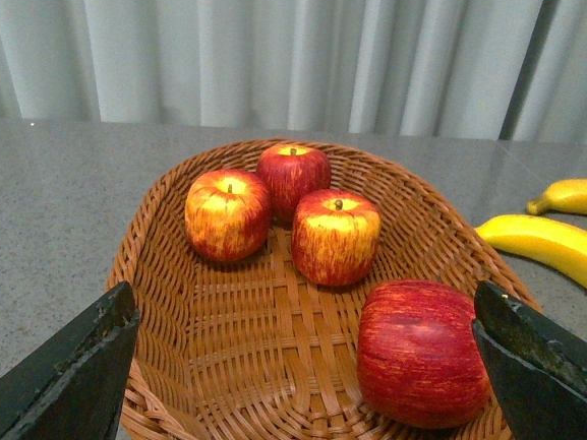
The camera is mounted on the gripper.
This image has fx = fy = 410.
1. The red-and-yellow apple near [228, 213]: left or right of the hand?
Aligning the TCP with the red-and-yellow apple near [228, 213] requires a shift to the left.
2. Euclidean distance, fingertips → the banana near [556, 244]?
The distance separating the banana near [556, 244] from the fingertips is 345 mm.
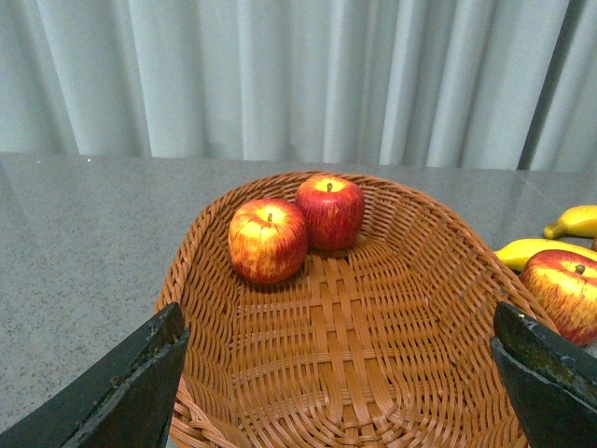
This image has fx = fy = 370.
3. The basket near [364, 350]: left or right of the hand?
Aligning the TCP with the basket near [364, 350] requires a shift to the right.
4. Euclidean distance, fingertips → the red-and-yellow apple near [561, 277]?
The distance separating the red-and-yellow apple near [561, 277] from the fingertips is 256 mm.
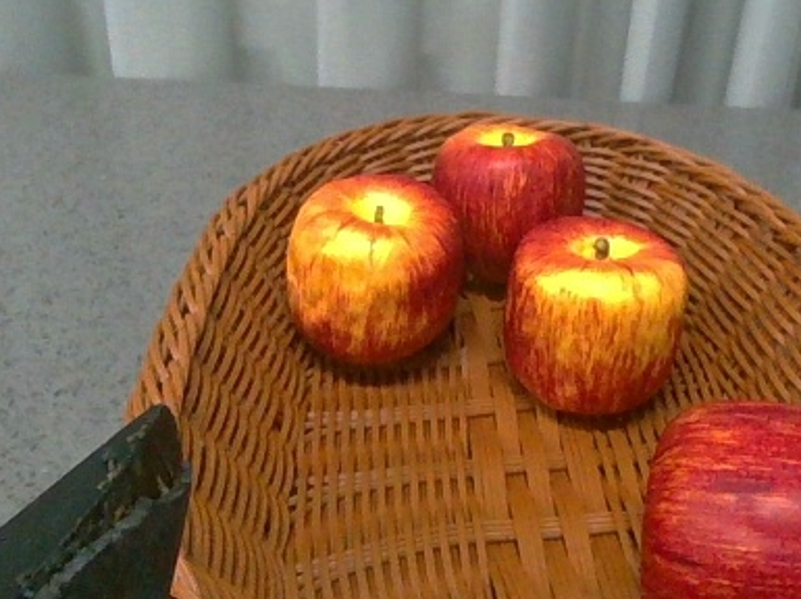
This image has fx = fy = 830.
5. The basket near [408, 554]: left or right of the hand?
Aligning the TCP with the basket near [408, 554] requires a shift to the left.
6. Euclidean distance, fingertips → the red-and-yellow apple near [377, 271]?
The distance separating the red-and-yellow apple near [377, 271] from the fingertips is 194 mm.
